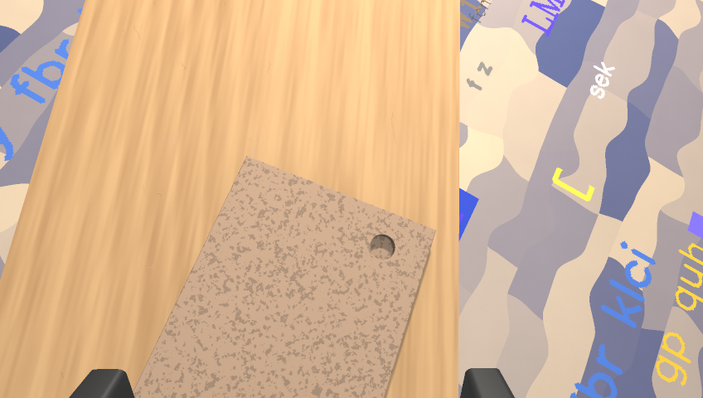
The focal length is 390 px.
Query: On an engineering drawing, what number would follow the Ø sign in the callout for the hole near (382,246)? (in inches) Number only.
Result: 0.6
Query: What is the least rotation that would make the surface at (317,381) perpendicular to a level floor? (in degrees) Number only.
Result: 90
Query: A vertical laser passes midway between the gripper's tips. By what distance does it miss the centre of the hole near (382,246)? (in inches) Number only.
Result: 2.7
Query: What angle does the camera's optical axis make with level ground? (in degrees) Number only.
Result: 74
